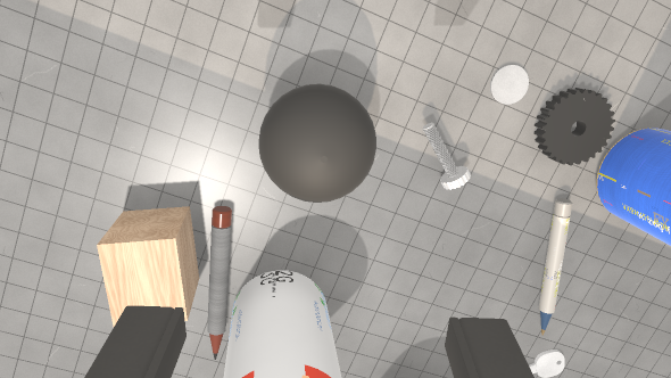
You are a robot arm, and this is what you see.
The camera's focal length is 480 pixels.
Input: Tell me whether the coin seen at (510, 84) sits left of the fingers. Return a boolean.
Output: False
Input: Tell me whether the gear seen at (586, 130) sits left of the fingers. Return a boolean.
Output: False
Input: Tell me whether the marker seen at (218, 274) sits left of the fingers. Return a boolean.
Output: True
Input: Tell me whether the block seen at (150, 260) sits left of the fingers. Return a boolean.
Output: True
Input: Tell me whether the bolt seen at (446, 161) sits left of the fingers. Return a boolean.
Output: False
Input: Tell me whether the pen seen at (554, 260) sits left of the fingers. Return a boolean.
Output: False
